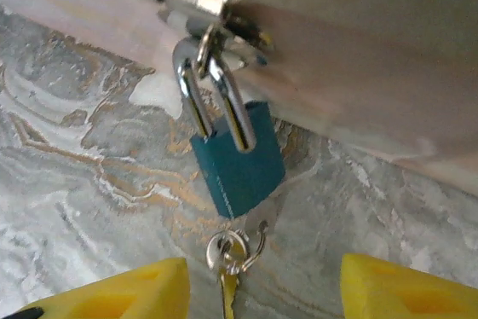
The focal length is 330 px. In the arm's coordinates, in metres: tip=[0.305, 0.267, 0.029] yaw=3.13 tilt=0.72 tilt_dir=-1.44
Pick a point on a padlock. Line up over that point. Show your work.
Padlock: at (237, 165)
Spot straight below the gripper: (269, 268)
Offset right in the image ≈ -0.004 m
Offset up in the image ≈ 0.028 m
Image right, in the arm's axes = (cos(yaw), sin(yaw)) = (cos(3.13), sin(3.13)) = (-1.000, 0.012)
Image up, in the arm's axes = (-sin(yaw), cos(yaw)) = (-0.012, -1.000)
Move = offset right × image right + offset up × image up = -0.004 × (-1.000, 0.012) + 0.028 × (-0.012, -1.000) = (0.004, -0.028) m
New position = tip + move = (0.305, 0.267) + (0.004, -0.028) = (0.309, 0.239) m
Length of the move = √(0.004² + (-0.028)²) = 0.028 m
Lined up before moving (within 0.02 m)? 0.028 ≥ 0.02, so no
